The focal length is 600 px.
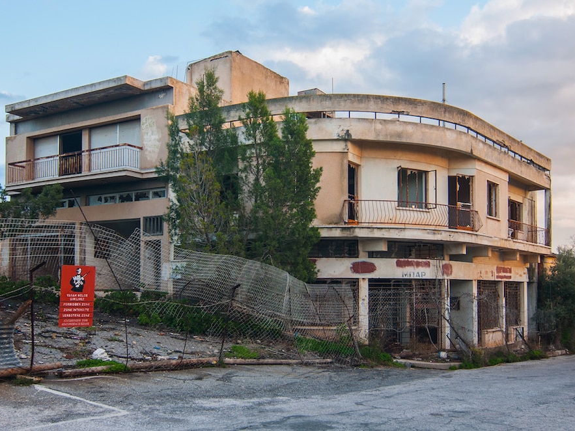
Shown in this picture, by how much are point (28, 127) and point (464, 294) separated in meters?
17.9

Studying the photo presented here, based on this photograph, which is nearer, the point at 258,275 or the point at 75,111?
the point at 258,275

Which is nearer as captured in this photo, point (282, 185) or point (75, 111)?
point (282, 185)

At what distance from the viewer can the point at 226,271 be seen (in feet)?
44.6

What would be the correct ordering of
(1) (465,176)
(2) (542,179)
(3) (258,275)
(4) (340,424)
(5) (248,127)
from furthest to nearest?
(2) (542,179)
(1) (465,176)
(5) (248,127)
(3) (258,275)
(4) (340,424)

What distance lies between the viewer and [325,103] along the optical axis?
17.8 m

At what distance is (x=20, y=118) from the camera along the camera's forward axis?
24.5m

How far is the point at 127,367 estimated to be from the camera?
10815mm

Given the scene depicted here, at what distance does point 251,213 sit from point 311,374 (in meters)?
5.19

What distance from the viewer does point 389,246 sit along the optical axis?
18.9 metres

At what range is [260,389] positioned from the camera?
34.4 feet

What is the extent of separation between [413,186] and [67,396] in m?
13.2

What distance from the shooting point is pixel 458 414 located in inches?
344

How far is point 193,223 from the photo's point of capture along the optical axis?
16.1m

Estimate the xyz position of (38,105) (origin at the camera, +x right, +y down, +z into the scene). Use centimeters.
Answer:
(-932, -411, 2280)

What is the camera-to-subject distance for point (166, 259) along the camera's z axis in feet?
49.2

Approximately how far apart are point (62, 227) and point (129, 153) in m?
8.47

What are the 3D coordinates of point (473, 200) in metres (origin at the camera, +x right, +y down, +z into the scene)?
(6.19, -0.51, 20.06)

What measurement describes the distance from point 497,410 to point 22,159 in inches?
829

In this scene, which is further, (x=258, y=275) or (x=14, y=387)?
(x=258, y=275)

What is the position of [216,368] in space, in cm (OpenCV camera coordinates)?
(-142, 307, 1216)

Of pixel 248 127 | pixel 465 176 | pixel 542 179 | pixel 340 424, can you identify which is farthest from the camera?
pixel 542 179

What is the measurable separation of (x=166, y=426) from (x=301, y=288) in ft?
25.2
